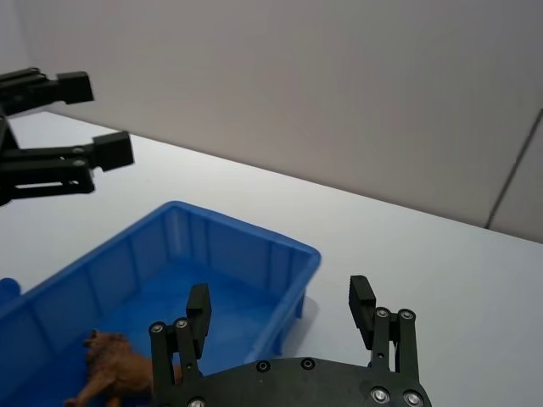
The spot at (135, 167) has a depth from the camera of 591 millimetres.
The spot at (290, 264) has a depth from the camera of 325 millimetres.
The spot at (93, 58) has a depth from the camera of 676 millimetres.
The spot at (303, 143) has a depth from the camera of 568 millimetres.
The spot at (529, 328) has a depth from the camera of 340 millimetres.
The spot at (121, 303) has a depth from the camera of 328 millimetres.
